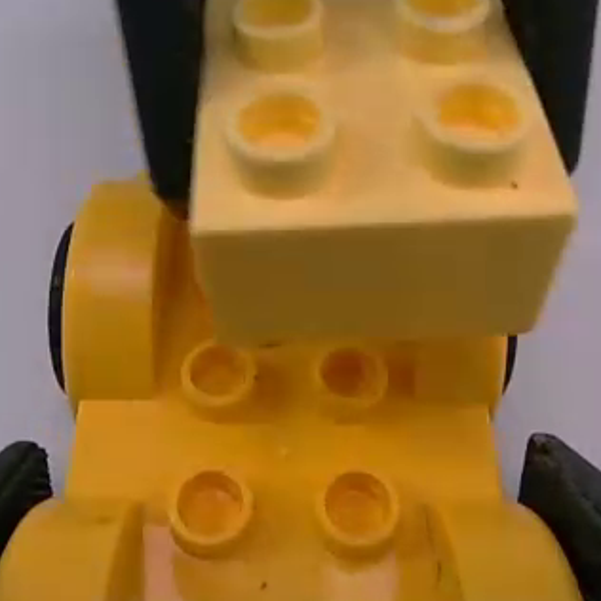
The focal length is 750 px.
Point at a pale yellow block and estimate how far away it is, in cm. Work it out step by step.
Position in the image: (377, 151)
Edge pixels: (192, 165), (559, 151)
Size in the image = √((559 - 192)² + (165 - 151)²) = 367 px
Real size ≈ 3.2 cm
Depth = focal length × real size / size in the image = 750 × 3.2 / 367 = 6.5 cm
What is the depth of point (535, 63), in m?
0.071
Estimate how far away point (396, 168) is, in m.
0.065
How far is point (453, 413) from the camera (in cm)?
9.0
